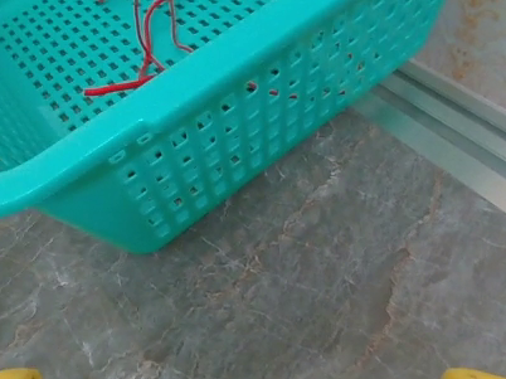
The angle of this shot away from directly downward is 37°.
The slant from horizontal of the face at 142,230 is 75°.
